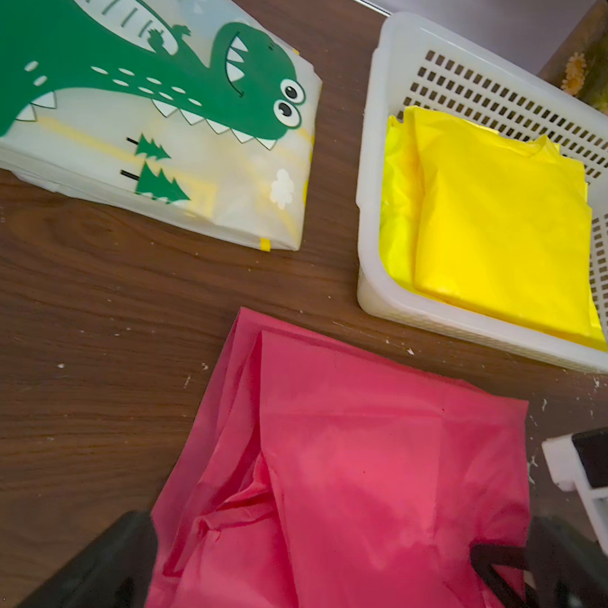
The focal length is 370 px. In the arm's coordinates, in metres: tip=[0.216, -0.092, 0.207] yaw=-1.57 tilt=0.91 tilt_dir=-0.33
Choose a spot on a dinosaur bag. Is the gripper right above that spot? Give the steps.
Dinosaur bag: at (119, 87)
Spot straight below the gripper: (245, 486)
Gap right in the picture ≈ -0.115 m
Gap up in the picture ≈ 0.243 m
Picture right, in the arm's axes = (cos(yaw), sin(yaw)) = (cos(-1.57), sin(-1.57)) = (0.001, -1.000)
Picture up, in the arm's axes = (-sin(yaw), cos(yaw)) = (1.000, 0.001)
Move = gap right × picture right + gap up × picture up = -0.115 × (0.001, -1.000) + 0.243 × (1.000, 0.001) = (0.243, 0.115) m
New position = tip + move = (0.216, -0.092) + (0.243, 0.115) = (0.459, 0.023) m
Length of the move = √(0.243² + 0.115²) = 0.269 m
Lined up (within 0.02 m)? 0.269 ≥ 0.02, so no
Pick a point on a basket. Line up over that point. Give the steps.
Basket: at (434, 70)
Spot straight below the gripper: (245, 486)
Gap right in the picture ≈ 0.136 m
Gap up in the picture ≈ 0.340 m
Picture right, in the arm's axes = (cos(yaw), sin(yaw)) = (cos(-1.57), sin(-1.57)) = (0.001, -1.000)
Picture up, in the arm's axes = (-sin(yaw), cos(yaw)) = (1.000, 0.001)
Move = gap right × picture right + gap up × picture up = 0.136 × (0.001, -1.000) + 0.340 × (1.000, 0.001) = (0.340, -0.136) m
New position = tip + move = (0.216, -0.092) + (0.340, -0.136) = (0.556, -0.228) m
Length of the move = √(0.340² + (-0.136)²) = 0.366 m
Lined up before moving (within 0.02 m)? 0.366 ≥ 0.02, so no
